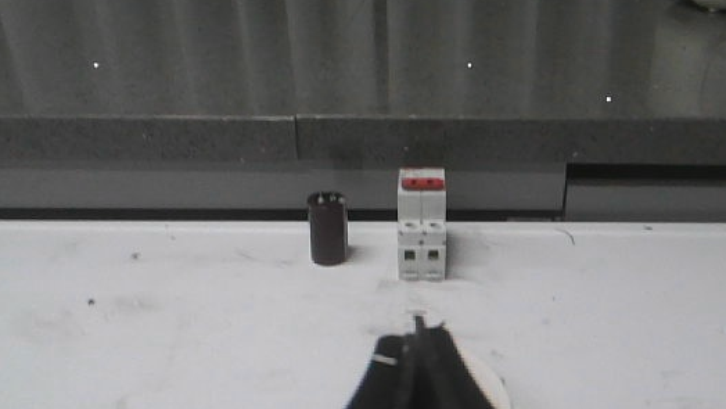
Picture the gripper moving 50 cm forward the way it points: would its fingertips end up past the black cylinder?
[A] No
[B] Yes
B
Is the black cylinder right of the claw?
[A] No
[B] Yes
A
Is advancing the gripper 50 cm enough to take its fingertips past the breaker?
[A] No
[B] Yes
B
